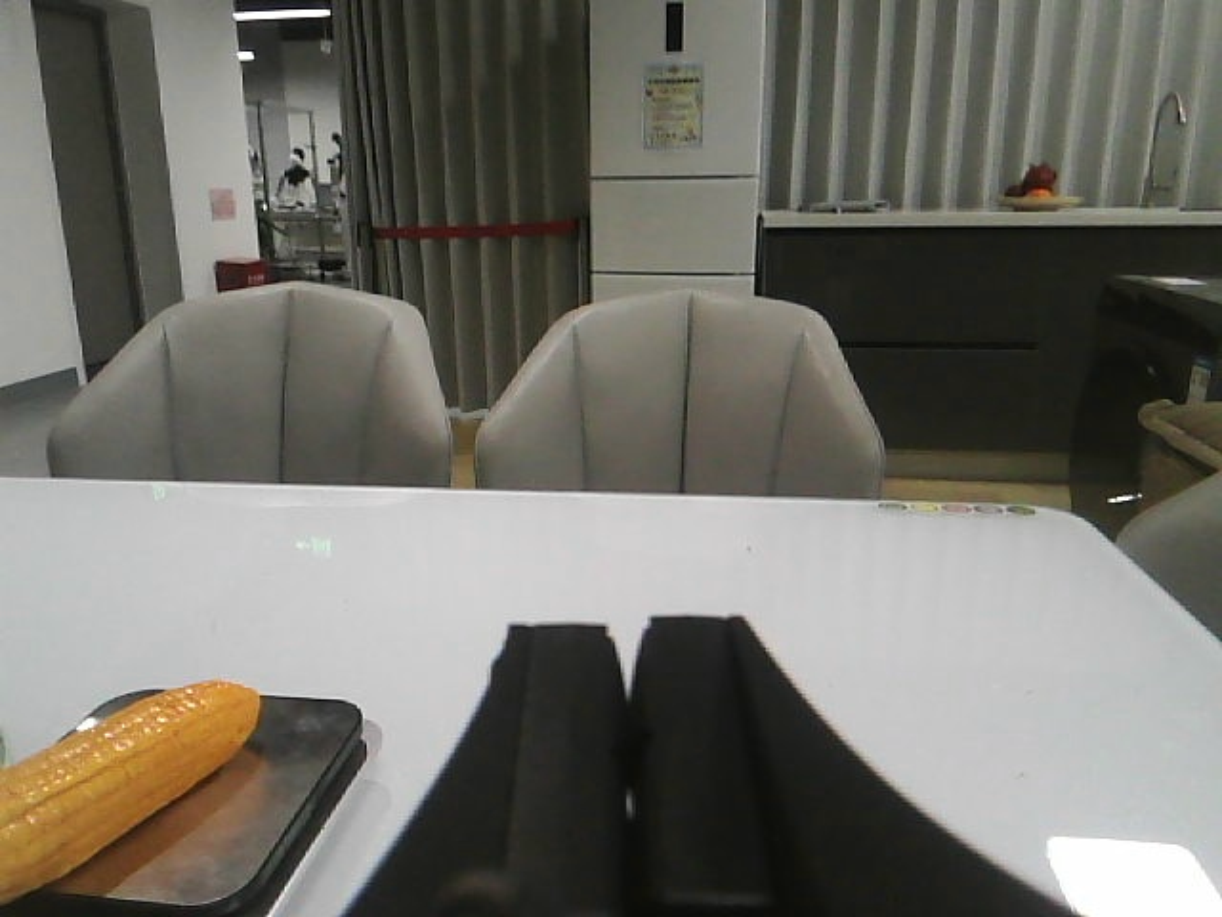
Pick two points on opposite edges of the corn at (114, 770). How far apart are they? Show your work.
Physical size ≈ 4.1 cm
Endpoints: (93, 728), (139, 820)
Size in pixels = sqrt((139 - 93)^2 + (820 - 728)^2) = 103 px
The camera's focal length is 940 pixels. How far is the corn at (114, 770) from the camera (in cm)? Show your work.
Depth = focal length * physical size / size in pixels = 940 * 4.1 / 103 = 37.4 cm
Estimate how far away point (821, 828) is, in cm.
7.5
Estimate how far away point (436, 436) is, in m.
1.111
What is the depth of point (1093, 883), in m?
0.400
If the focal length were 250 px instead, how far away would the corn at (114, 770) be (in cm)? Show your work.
Depth = focal length * physical size / size in pixels = 250 * 4.1 / 103 = 10.0 cm
